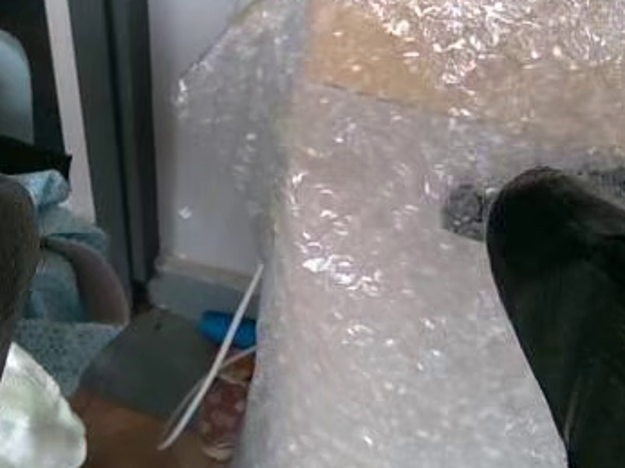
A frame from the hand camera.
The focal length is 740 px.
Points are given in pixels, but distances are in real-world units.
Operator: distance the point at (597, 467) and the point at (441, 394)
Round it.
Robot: 18 cm
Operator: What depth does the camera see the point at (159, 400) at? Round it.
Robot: 91 cm
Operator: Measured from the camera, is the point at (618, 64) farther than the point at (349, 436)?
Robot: no
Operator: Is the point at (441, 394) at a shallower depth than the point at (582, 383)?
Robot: no
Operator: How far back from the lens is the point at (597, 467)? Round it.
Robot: 8 cm
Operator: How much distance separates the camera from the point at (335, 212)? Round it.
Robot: 24 cm
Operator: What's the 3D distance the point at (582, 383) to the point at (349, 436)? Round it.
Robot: 21 cm
